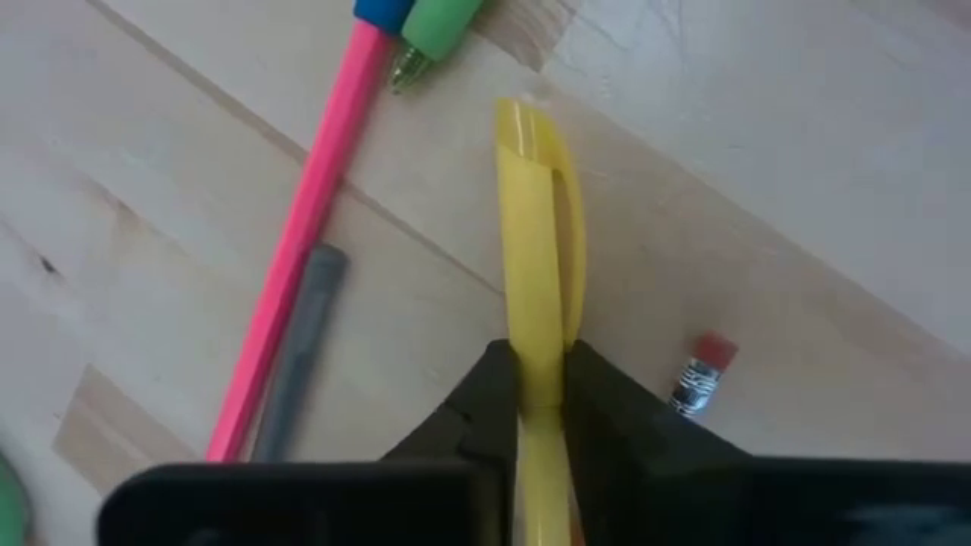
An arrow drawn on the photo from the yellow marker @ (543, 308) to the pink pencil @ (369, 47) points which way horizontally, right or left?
Left
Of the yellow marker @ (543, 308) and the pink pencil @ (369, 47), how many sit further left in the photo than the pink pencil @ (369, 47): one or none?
None
